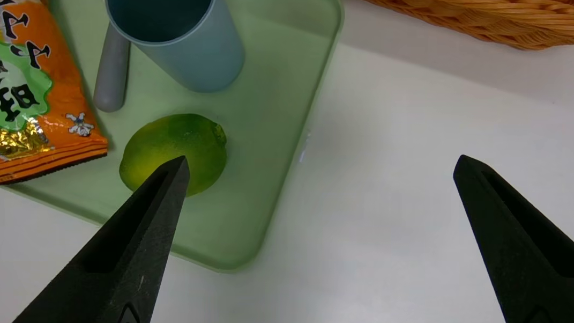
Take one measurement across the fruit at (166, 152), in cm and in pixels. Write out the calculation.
Physical size ≈ 7.6 cm
Opposite edges: (125, 148), (226, 158)
Size in the image = √((226 − 125)² + (158 − 148)²) = 101 px
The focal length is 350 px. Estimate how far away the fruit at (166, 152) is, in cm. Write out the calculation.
Distance from the camera = focal length × physical size ÷ size in the image = 350 × 7.6 ÷ 101 = 26.3 cm
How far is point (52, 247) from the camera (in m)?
0.315
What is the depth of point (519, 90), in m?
0.302
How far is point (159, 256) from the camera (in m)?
0.093
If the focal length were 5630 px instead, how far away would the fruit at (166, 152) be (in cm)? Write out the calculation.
Distance from the camera = focal length × physical size ÷ size in the image = 5630 × 7.6 ÷ 101 = 423.6 cm
